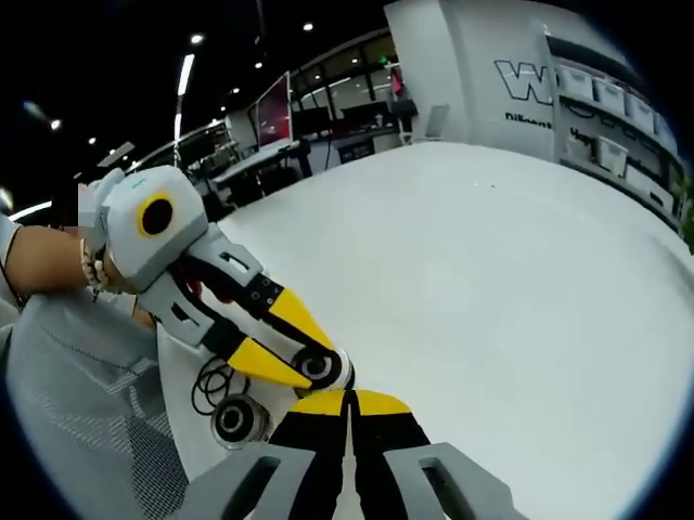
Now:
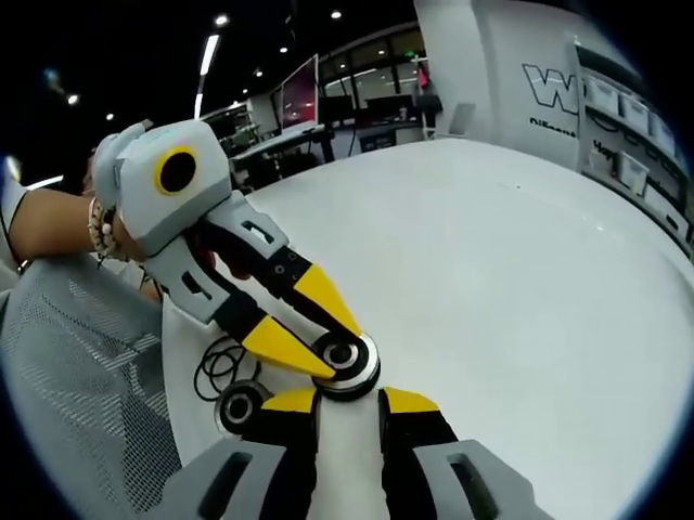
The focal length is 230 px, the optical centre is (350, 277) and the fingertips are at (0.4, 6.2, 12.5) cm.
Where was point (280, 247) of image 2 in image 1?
[255, 275]
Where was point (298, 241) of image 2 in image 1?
[273, 261]
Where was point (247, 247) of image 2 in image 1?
[226, 277]
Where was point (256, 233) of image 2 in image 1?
[233, 263]
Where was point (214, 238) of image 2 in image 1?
[196, 270]
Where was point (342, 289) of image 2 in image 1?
[312, 309]
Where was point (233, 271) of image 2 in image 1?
[218, 296]
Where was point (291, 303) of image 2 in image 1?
[269, 323]
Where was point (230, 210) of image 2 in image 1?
[208, 243]
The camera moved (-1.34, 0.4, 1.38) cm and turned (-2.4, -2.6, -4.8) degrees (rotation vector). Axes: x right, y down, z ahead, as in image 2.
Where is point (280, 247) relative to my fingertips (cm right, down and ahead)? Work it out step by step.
Same point in image 1: (255, 275)
Lens distortion: too large to triangulate
Estimated depth: about 13.5 cm
Right of the camera: about -4.3 cm
Down from the camera: about -1.8 cm
Offset = (right, down, depth) - fingertips = (-4.3, -1.8, 13.5) - (0.4, 6.2, 12.5) = (-4.7, -8.0, 1.0) cm
If I closed now, would that point be between the fingertips? no
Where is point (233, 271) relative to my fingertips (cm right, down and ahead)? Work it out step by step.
Same point in image 1: (218, 296)
Lens distortion: too large to triangulate
Estimated depth: about 16.4 cm
Right of the camera: about -9.1 cm
Down from the camera: about -0.5 cm
Offset = (right, down, depth) - fingertips = (-9.1, -0.5, 16.4) - (0.4, 6.2, 12.5) = (-9.5, -6.7, 3.9) cm
If I closed now, would that point be between the fingertips? no
